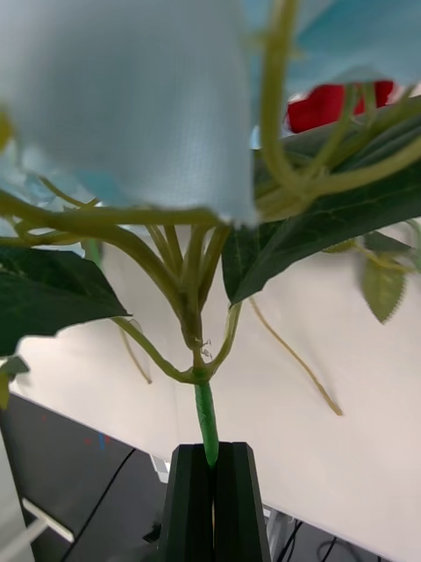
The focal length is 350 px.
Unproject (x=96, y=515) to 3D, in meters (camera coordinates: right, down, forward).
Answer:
(-0.697, 1.488, 2.179)

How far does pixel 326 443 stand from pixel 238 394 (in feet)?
0.322

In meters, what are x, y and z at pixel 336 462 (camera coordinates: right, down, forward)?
(0.126, 0.175, 0.332)

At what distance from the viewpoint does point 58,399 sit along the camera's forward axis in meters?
0.583

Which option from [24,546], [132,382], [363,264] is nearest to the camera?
[363,264]

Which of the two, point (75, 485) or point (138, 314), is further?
point (75, 485)

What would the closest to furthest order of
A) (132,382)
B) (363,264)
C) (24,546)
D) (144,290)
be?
(363,264), (144,290), (132,382), (24,546)

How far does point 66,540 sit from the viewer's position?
2.498 meters

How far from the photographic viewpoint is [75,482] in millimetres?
2210

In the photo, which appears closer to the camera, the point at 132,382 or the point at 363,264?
the point at 363,264

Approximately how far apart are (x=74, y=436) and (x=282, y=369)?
2102 mm

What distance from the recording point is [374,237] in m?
0.260

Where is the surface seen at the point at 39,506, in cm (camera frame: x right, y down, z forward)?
(-128.8, 172.7, 262.8)

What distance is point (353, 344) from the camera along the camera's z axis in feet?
0.961

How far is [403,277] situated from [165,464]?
1614mm

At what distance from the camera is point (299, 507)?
371 mm

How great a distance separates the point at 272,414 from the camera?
357 millimetres

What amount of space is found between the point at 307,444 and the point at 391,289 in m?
0.181

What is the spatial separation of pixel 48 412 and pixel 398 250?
2358 millimetres

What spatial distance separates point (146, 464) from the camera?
1.747 m

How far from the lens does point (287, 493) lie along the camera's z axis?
14.74 inches

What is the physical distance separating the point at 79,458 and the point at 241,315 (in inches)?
86.75

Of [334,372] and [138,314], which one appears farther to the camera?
[138,314]
